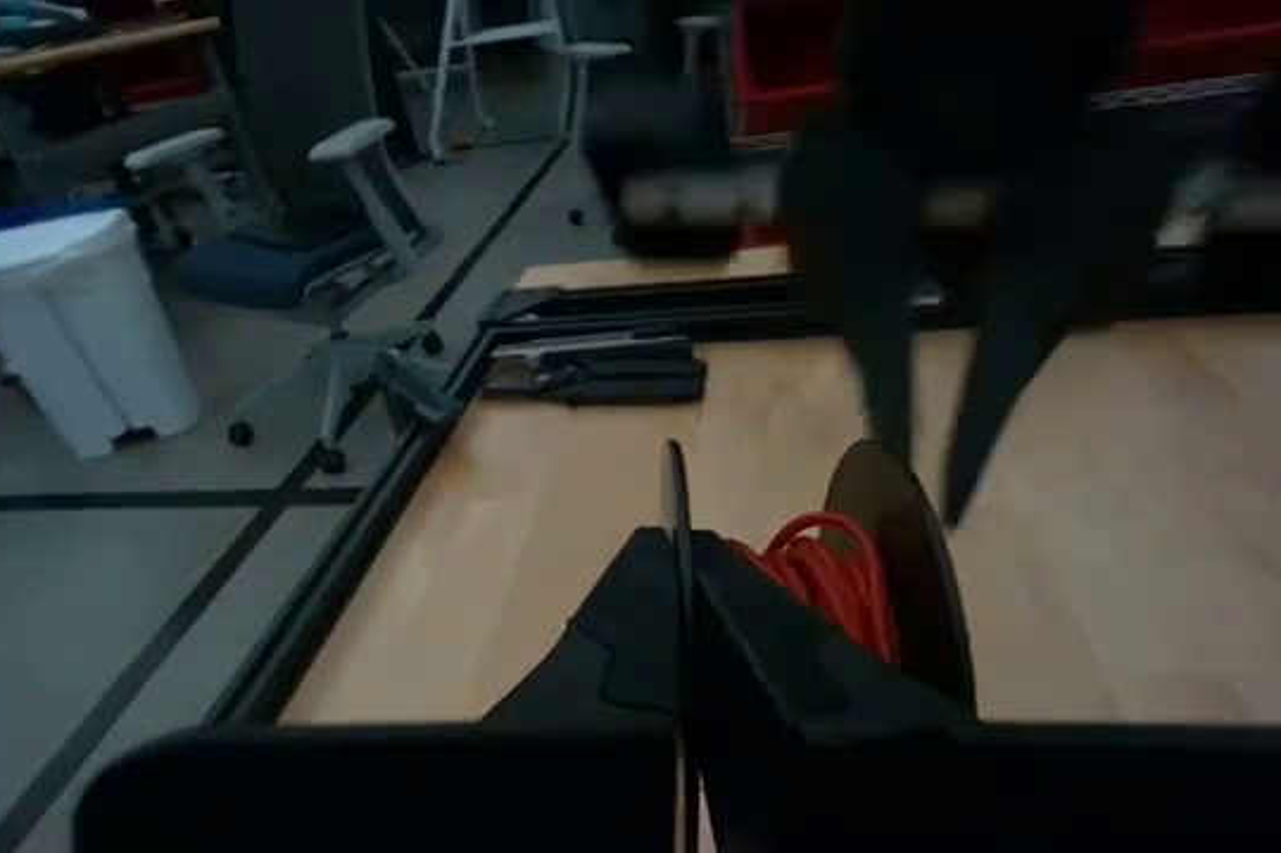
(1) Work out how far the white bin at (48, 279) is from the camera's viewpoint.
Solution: around 190.9 centimetres
